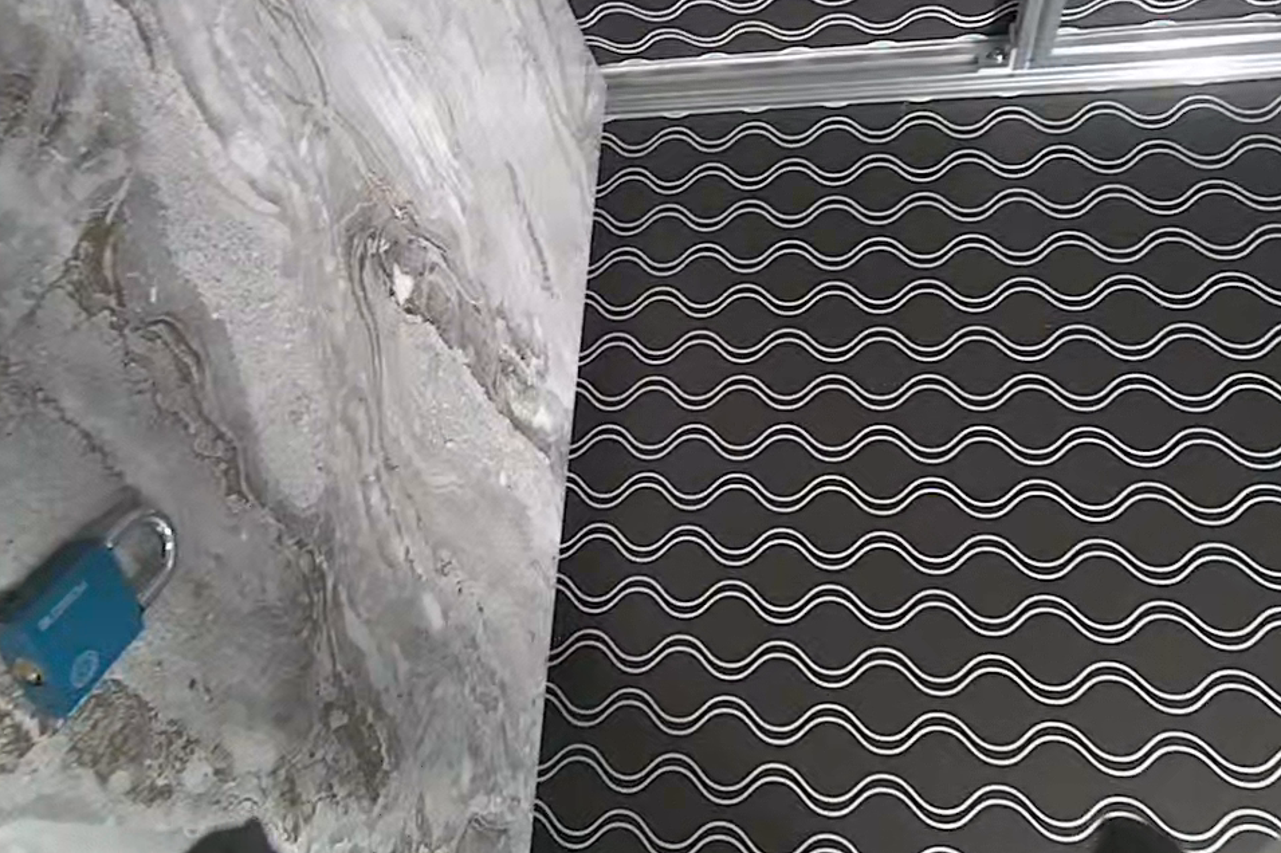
The true width of the blue padlock is 37 mm.
The distance between the camera and the blue padlock comes out to 276 mm.
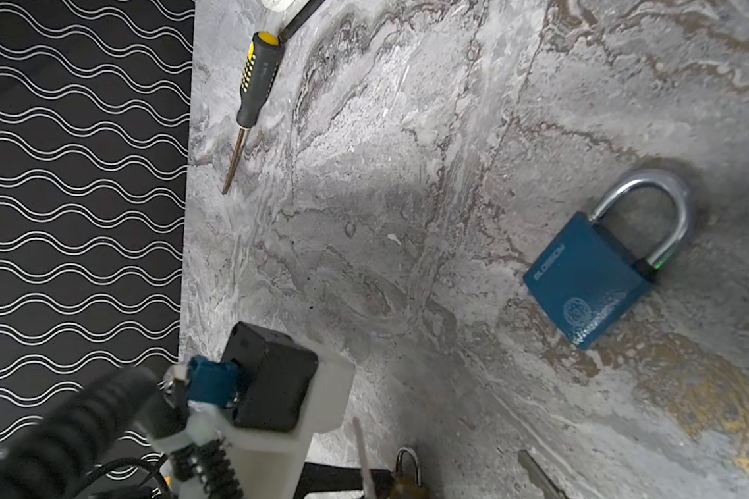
The distance between the camera and the blue padlock comes out to 161 mm.
